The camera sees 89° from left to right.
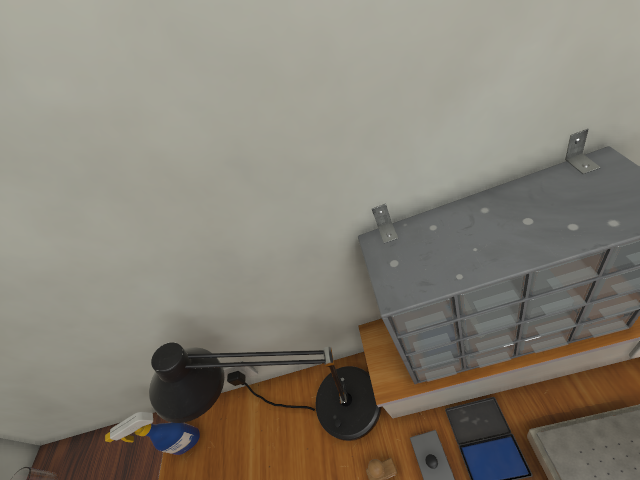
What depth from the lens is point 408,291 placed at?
0.454m

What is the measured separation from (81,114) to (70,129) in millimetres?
26

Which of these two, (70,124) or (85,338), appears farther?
(85,338)

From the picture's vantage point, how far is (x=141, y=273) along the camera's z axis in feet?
1.834

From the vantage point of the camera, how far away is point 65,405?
892 millimetres

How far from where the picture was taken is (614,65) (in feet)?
1.319

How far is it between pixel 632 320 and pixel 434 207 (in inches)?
15.90

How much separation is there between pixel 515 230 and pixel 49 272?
0.722 meters

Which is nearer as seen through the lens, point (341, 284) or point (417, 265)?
point (417, 265)

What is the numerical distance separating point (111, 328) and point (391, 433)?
0.649 m

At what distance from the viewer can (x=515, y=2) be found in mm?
340

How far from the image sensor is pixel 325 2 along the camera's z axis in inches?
12.57

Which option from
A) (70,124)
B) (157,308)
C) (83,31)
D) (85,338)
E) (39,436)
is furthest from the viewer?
(39,436)

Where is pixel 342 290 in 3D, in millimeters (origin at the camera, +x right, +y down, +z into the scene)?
(46, 104, 670)

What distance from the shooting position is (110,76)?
1.120 feet

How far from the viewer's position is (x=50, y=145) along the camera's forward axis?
38.4 cm

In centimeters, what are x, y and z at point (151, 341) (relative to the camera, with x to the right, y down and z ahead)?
(-37.2, 22.4, 71.6)

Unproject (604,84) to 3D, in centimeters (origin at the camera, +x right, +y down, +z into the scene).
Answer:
(36.7, -20.0, 41.8)

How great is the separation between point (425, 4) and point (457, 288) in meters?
0.329

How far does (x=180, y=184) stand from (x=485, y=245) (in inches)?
16.98

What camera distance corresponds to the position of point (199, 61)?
1.122 ft

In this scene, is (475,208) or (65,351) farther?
(65,351)

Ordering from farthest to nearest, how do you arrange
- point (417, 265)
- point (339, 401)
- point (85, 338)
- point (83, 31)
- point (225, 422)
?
point (225, 422) > point (339, 401) > point (85, 338) > point (417, 265) > point (83, 31)
